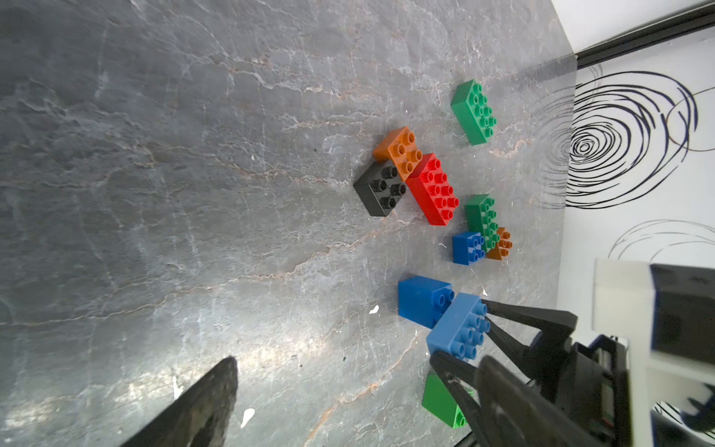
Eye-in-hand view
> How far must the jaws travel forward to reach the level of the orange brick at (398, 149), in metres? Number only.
0.15
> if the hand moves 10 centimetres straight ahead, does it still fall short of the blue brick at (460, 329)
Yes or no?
no
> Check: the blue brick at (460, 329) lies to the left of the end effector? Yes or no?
no
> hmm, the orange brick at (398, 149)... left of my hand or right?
right
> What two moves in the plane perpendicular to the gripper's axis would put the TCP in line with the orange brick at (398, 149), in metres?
right: 0.04 / up: 0.05
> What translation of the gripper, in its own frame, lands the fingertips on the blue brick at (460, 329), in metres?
right: 0.08 / down: 0.07 / forward: 0.08
